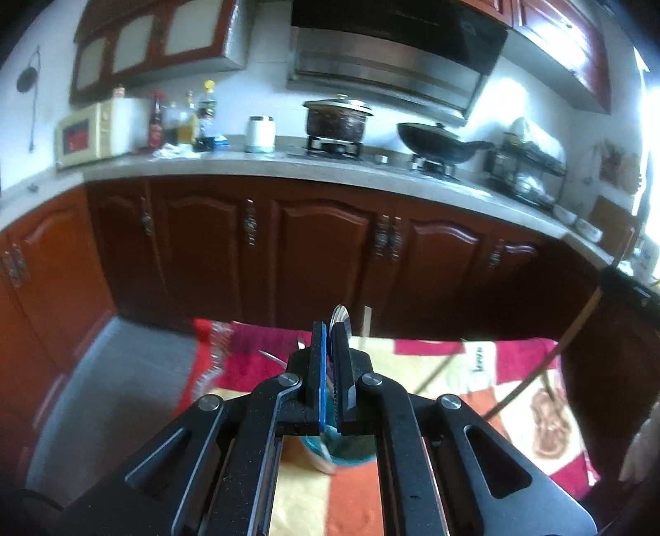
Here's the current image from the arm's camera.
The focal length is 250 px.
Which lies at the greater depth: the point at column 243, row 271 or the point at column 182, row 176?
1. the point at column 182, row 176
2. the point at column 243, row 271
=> 2
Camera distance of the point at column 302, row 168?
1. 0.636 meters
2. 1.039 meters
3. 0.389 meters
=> 1
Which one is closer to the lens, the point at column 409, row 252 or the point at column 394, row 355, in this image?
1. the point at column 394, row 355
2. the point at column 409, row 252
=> 1
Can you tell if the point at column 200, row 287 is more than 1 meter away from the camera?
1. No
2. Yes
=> 1
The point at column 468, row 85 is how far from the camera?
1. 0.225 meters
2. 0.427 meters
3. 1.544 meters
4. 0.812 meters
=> 4
